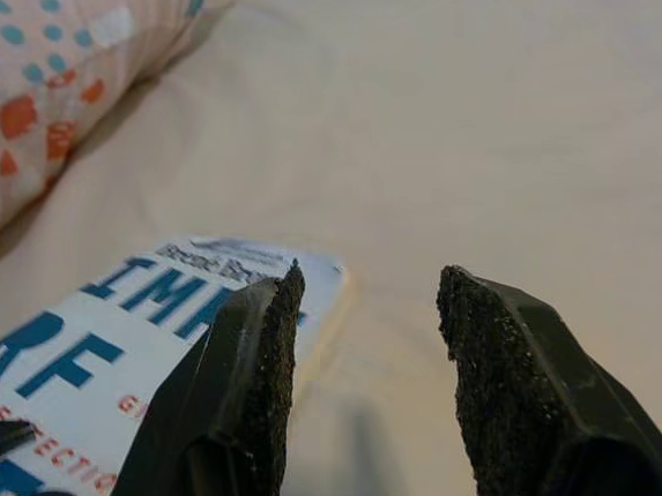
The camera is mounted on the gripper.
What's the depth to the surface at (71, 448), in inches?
7.0

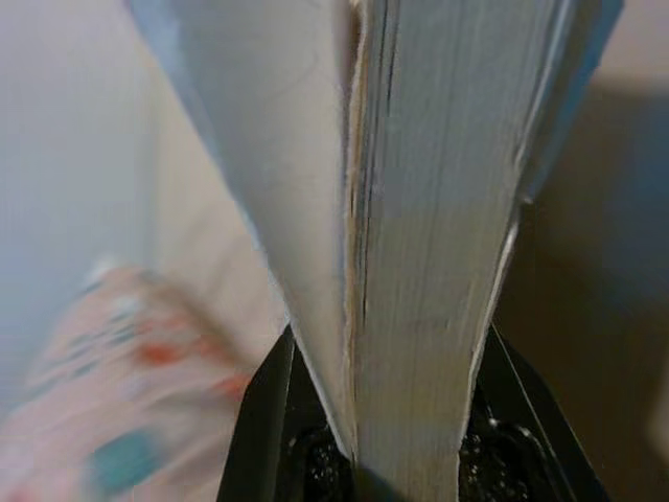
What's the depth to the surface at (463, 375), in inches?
2.5

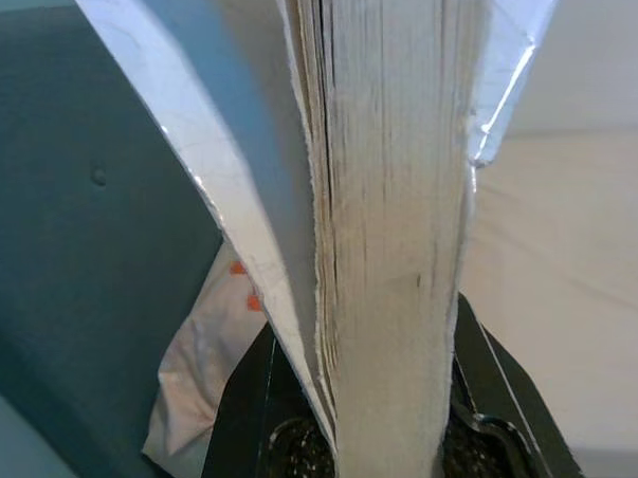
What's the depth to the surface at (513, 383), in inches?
2.7

